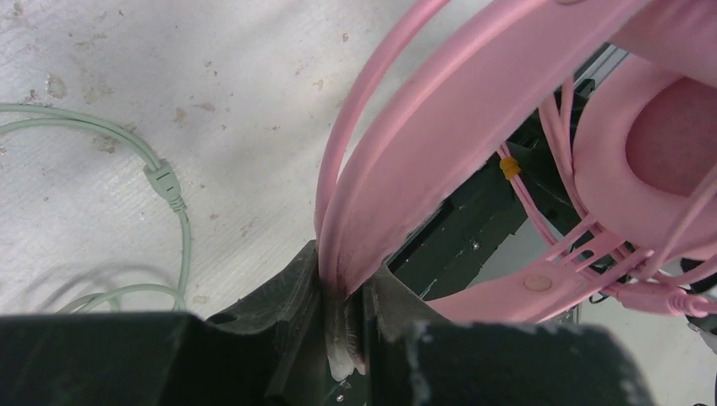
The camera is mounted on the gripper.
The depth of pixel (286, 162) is 26.3 cm.
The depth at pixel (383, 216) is 9.9 cm.
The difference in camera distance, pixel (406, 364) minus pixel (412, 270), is -37.1 cm.
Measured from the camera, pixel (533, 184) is 24.1 cm away.
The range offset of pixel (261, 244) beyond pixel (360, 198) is 17.2 cm.
